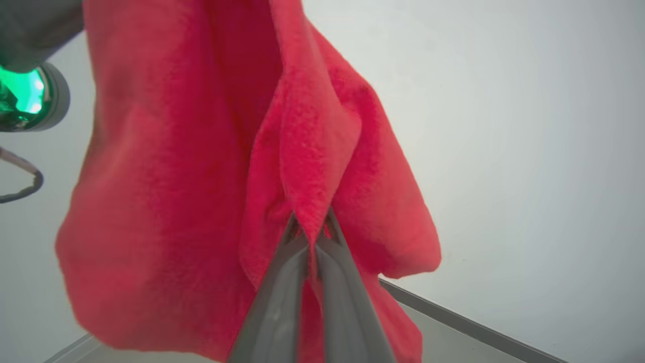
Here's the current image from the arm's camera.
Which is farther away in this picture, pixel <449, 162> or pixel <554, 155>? pixel <449, 162>
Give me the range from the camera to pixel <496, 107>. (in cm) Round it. 40 cm
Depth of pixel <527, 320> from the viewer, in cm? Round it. 50 cm
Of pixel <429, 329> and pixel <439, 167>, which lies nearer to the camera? pixel <439, 167>
